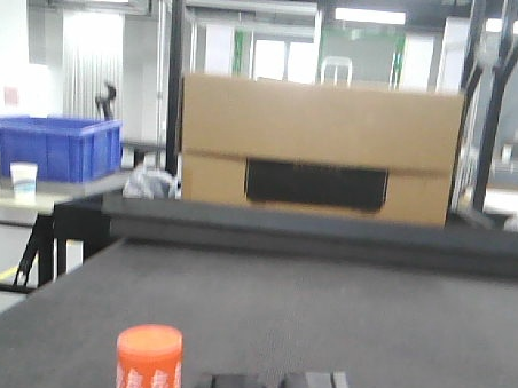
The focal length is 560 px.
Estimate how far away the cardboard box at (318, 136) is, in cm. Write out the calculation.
Real span ~ 20.8 cm
Edges: (313, 210), (323, 86)
Span in the image = sqrt((323 - 313)**2 + (210 - 86)**2) = 124 px
Depth = focal length * real span / span in the image = 560 * 20.8 / 124 = 93.9 cm
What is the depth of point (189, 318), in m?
0.64
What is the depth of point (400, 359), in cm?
57.3
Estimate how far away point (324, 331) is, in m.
0.63
